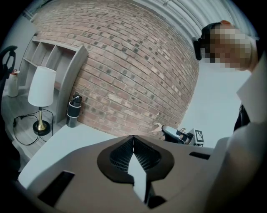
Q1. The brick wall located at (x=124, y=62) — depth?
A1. The brick wall located at (x=124, y=62) sits about 0.467 meters away.

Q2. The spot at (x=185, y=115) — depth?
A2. The spot at (x=185, y=115) sits about 0.824 meters away.

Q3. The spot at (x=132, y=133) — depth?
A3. The spot at (x=132, y=133) sits about 0.645 meters away.

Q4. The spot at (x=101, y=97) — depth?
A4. The spot at (x=101, y=97) sits about 0.488 meters away.

